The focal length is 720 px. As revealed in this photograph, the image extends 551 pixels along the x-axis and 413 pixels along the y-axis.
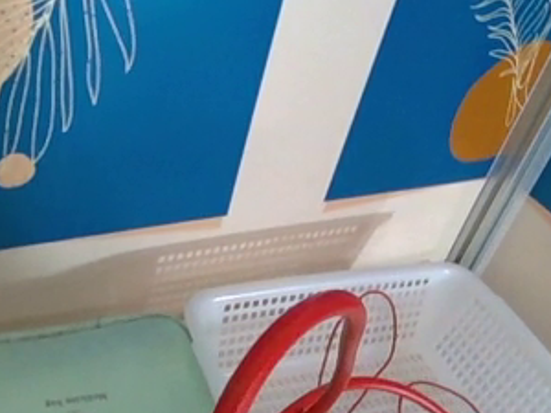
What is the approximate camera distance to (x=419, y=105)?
0.81 metres

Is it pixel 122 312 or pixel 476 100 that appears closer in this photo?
pixel 122 312

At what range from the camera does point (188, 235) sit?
2.471 ft

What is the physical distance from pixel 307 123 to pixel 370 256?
0.27 m

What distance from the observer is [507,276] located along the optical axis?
100.1 centimetres

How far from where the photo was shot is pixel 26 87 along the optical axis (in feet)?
1.82

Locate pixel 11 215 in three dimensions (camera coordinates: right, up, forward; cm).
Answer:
(-23.5, -0.8, 62.1)

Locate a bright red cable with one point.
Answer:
(281, 362)

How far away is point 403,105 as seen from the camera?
794 millimetres

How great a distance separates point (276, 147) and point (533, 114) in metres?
0.35

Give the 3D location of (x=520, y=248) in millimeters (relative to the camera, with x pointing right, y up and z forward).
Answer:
(315, -56, 979)

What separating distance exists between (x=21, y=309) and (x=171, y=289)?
0.17 meters

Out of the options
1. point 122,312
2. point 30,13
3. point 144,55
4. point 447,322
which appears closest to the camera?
point 30,13

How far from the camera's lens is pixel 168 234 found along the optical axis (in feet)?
2.42

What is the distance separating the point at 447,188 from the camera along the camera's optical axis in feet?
3.06

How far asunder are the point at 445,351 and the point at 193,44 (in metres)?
0.45

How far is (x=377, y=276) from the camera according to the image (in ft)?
2.57
